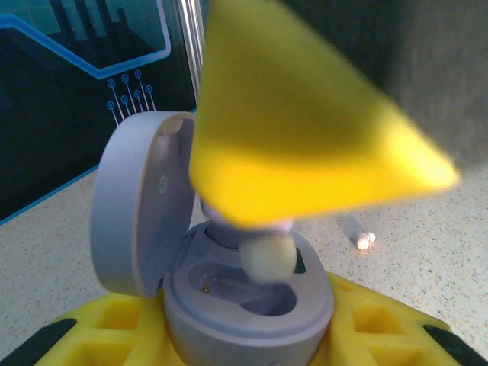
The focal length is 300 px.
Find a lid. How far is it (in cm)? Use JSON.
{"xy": [127, 196], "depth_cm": 4.8}
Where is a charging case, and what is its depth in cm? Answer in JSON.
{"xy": [227, 320], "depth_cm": 5.4}
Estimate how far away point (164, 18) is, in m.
0.68
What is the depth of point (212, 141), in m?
0.04
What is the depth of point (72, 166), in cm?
55.9
